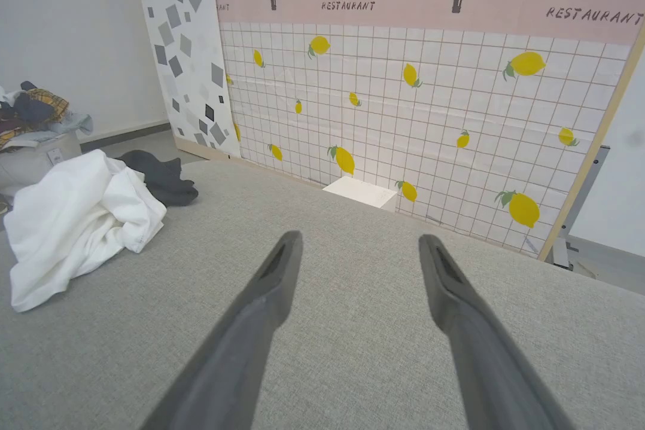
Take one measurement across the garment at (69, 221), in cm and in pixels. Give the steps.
Physical size ≈ 12.1 cm
Opposite edges: (45, 174), (95, 269)
Size in pixels = √((95 − 45)² + (269 − 174)²) = 107 px
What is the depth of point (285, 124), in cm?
113.4
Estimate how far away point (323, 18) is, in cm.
87.4
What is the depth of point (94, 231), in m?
0.33
